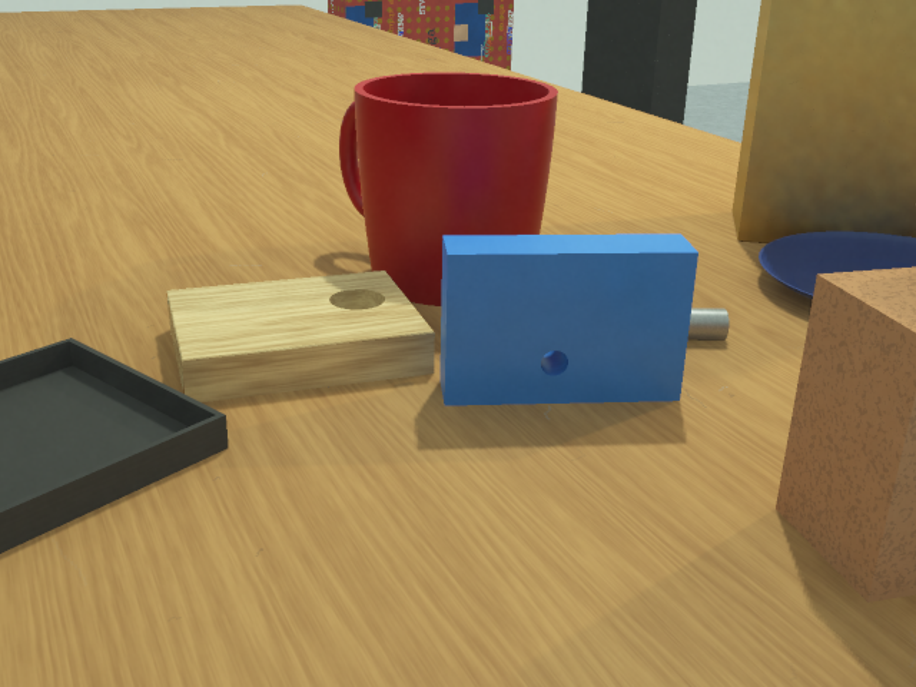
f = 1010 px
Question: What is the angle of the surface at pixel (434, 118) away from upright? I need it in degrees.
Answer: 1

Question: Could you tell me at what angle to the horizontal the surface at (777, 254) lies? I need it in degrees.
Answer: 29

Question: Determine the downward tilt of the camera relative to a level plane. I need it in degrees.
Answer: 24

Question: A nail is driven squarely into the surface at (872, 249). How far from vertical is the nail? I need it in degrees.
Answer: 24

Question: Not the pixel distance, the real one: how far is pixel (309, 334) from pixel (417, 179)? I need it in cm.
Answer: 9.6

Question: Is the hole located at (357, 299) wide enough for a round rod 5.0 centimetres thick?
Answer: No.

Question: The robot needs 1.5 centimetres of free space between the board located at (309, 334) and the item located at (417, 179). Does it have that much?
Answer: No.

